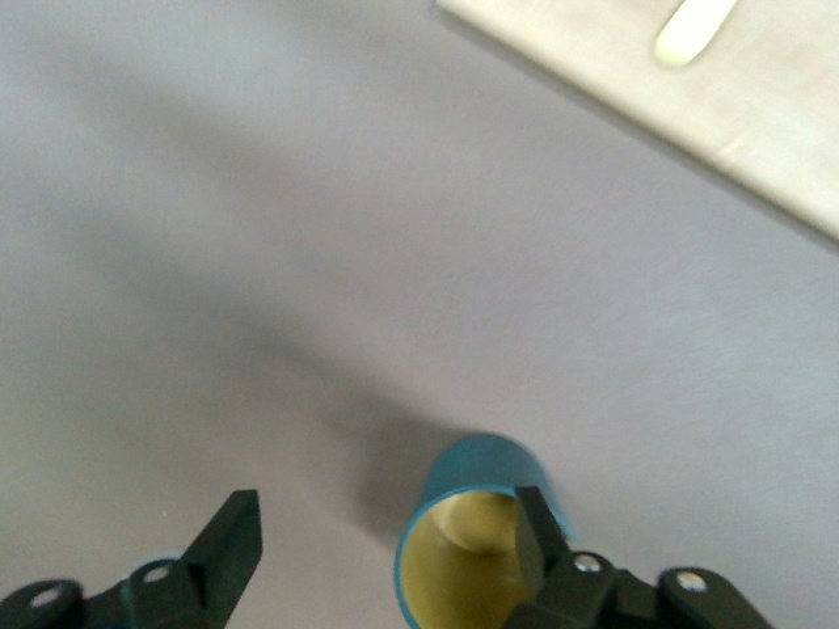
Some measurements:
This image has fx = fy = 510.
> What's the forward offset of the cup @ (467, 547) from the fingertips along the tool axis?
Approximately 12.0 centimetres.
> For alignment with the cup @ (467, 547), what lateral step should the arm take?
Right 3.8 centimetres.
> In the gripper's own coordinates, how far up or down is the cup @ (467, 547) from its approach axis?
Down 8.9 centimetres.
